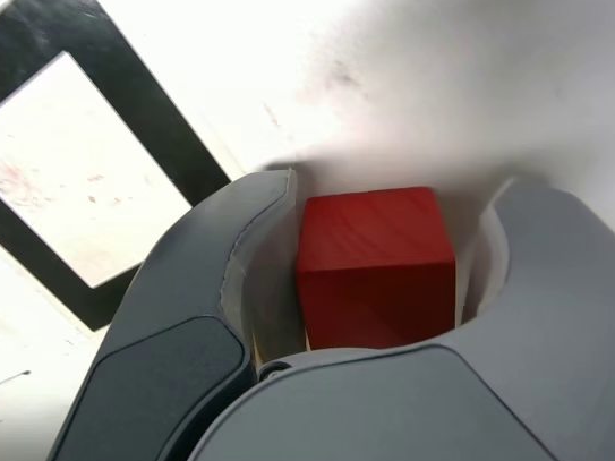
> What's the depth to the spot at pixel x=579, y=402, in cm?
5.5 centimeters
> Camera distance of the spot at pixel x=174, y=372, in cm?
6.7 centimeters
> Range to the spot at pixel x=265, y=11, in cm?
11.7 centimeters
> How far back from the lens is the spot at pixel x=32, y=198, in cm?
15.5 centimeters
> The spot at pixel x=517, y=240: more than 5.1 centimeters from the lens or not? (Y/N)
Y
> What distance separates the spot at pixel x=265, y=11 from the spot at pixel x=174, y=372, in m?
0.095 meters
